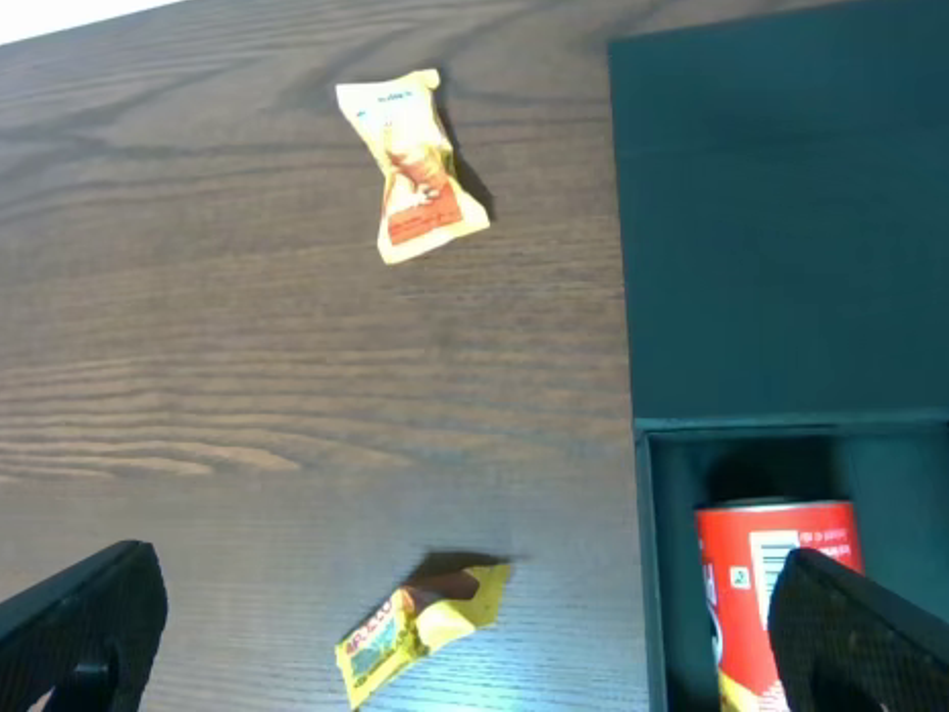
**Question:** From the wrist camera view, is the yellow packet near (431, 213) on the gripper's left side? Format: JSON
**Answer:** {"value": true}

**Question:** Test item: indicate whether the can is located left or right of the gripper. Format: JSON
**Answer:** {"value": "right"}

**Question:** How far in the gripper's pointing direction does the can lie beyond the fingertips? Measure in cm. No need to be exact. Format: JSON
**Answer:** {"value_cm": 14}

**Question:** How much further along its pointing direction must the tool tip go to reach the level of the yellow packet near (431, 213)? Measure in cm. No need to be exact. Format: JSON
**Answer:** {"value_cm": 31}

